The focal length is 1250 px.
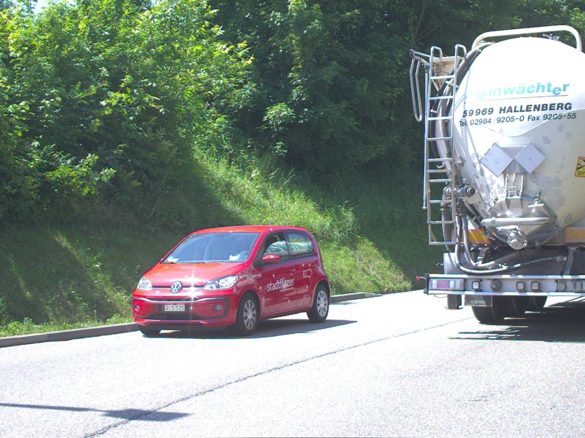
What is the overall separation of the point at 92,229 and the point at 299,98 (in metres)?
11.1

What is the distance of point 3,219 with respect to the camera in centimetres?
1899

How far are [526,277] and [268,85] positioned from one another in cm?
1727

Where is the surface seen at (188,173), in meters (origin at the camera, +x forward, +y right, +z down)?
(25.36, -2.10, -0.92)

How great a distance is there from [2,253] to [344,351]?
6.44 metres

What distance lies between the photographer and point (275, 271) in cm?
1721

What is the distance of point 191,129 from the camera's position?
81.3 feet

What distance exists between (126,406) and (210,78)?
16.8 meters

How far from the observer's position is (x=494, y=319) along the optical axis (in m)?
17.4

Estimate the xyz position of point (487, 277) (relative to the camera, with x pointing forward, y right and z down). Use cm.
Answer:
(1530, 238, 71)

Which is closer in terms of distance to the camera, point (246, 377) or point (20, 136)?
point (246, 377)

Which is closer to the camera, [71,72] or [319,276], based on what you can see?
[319,276]

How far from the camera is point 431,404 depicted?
35.0 ft

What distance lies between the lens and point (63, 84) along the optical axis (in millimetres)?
22395

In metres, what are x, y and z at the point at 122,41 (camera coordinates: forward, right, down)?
(24.04, -3.26, -3.39)

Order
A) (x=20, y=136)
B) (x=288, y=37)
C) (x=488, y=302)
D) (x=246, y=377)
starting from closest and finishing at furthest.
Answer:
(x=246, y=377) → (x=488, y=302) → (x=20, y=136) → (x=288, y=37)

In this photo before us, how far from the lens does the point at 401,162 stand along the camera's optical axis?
3630 centimetres

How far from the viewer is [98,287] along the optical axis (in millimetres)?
19778

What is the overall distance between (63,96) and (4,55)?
298 cm

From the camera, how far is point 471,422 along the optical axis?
9.66 metres

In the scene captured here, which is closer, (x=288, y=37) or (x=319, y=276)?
(x=319, y=276)

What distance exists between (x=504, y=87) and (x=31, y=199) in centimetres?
847

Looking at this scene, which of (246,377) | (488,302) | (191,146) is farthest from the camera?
(191,146)
